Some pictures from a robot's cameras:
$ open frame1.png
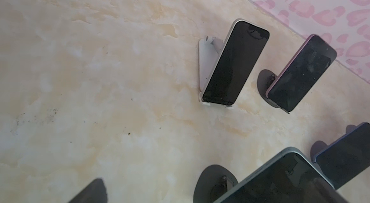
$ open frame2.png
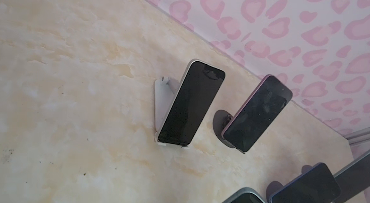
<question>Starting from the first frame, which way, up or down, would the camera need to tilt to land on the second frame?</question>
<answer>up</answer>
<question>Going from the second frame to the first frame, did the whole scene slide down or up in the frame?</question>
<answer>up</answer>
